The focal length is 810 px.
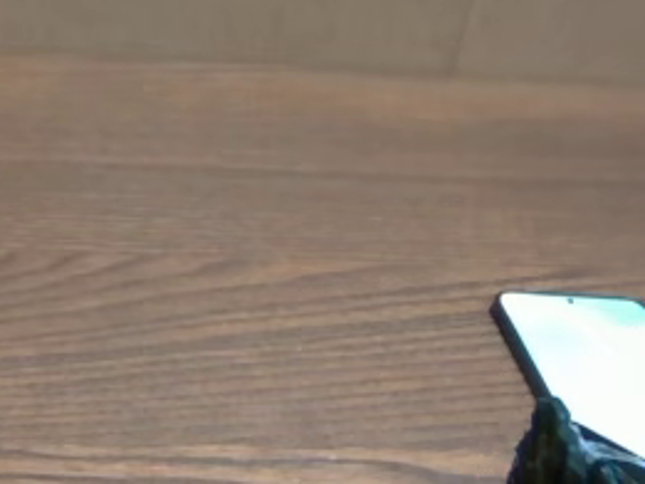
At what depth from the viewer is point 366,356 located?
1.226 feet

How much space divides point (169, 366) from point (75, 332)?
45 mm

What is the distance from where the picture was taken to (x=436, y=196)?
1.653 feet

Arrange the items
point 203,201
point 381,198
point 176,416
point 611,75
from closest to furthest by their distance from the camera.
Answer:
point 176,416 → point 203,201 → point 381,198 → point 611,75

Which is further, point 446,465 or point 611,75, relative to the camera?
point 611,75

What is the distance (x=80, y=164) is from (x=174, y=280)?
11.5cm

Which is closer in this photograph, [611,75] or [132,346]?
[132,346]

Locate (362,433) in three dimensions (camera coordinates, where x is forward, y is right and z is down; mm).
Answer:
(336, 13, 75)

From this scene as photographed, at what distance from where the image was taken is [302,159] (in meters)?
0.51

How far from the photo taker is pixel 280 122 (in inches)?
21.54

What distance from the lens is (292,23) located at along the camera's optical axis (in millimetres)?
619

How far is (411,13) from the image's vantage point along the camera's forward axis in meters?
0.64

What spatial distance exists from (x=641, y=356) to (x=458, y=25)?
0.34m

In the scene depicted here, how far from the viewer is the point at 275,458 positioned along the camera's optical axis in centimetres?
31.6

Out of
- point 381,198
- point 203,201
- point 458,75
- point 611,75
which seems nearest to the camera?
point 203,201

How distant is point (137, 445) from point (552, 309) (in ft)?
0.71

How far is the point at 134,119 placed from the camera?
512mm

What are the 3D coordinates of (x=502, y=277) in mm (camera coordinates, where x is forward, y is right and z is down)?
(448, 90, 17)

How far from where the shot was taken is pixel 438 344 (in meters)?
0.39

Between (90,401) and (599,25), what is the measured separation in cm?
53.8

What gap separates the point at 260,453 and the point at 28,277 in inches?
5.46

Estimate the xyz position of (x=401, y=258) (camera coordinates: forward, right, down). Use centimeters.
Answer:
(44.4, 3.9, 0.8)

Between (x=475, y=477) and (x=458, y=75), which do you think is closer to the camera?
(x=475, y=477)
